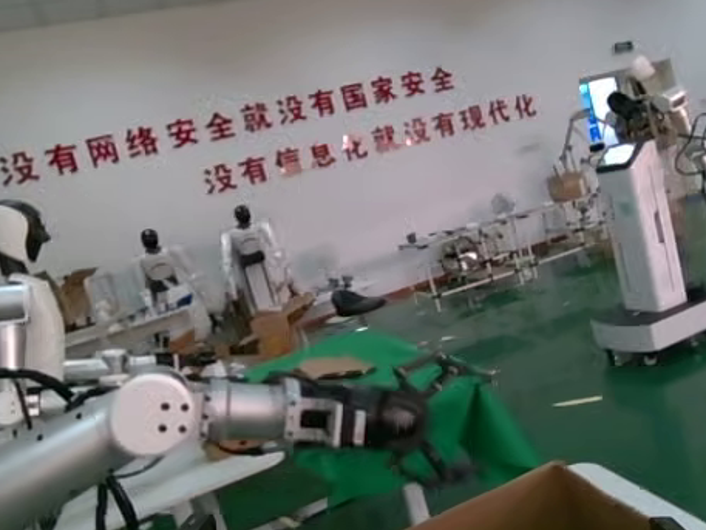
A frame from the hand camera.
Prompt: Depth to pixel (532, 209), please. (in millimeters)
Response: Somewhere near 6517 mm.

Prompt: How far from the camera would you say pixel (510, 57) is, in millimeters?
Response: Somewhere near 6959 mm.

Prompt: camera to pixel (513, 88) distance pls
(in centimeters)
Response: Somewhere near 695.5 cm.

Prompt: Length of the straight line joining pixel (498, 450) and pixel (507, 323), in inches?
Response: Approximately 125.4 in.

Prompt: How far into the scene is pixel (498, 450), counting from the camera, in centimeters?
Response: That's 170.4 cm.

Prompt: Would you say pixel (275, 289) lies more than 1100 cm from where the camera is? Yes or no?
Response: no

